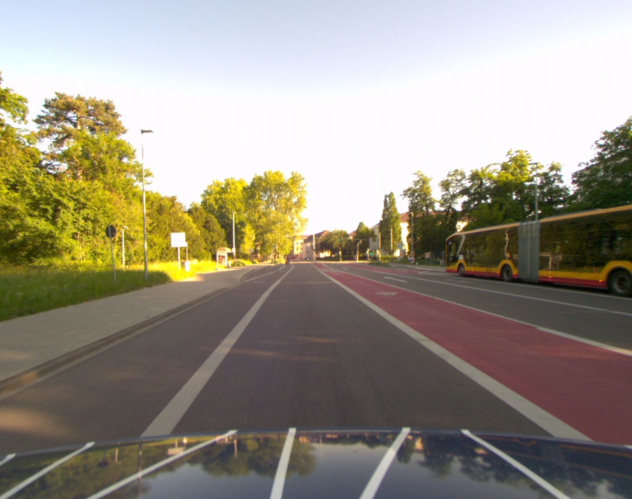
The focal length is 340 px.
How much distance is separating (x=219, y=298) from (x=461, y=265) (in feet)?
59.0

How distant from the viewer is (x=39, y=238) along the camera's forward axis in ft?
81.2

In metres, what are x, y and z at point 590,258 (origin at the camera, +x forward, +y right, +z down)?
(13.89, 10.55, 0.37)

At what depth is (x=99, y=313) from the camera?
9670 millimetres

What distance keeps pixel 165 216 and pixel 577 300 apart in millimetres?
69964

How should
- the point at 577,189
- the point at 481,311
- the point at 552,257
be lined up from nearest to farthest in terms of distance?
the point at 481,311
the point at 552,257
the point at 577,189

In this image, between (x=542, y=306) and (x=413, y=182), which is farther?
(x=413, y=182)

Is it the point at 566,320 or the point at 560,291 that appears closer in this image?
the point at 566,320

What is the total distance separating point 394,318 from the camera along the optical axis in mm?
8703

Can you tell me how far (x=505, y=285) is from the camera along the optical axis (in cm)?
1829

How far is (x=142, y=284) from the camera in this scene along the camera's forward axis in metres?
16.7

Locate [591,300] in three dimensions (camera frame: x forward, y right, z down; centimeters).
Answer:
(1232, 942, 180)

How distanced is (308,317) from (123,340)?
445cm

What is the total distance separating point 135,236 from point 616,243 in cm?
3534

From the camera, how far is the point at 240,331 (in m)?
7.56

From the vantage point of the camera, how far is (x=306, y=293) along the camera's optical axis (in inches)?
572

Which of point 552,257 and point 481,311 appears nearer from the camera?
point 481,311

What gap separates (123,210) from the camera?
101ft

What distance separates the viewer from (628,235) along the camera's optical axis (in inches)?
591

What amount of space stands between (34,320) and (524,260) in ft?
67.1

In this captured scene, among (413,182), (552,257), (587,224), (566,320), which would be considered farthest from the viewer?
(413,182)

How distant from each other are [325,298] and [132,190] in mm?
33934

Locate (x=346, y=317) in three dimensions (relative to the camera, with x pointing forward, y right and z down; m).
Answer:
(9.00, 0.75, 1.81)
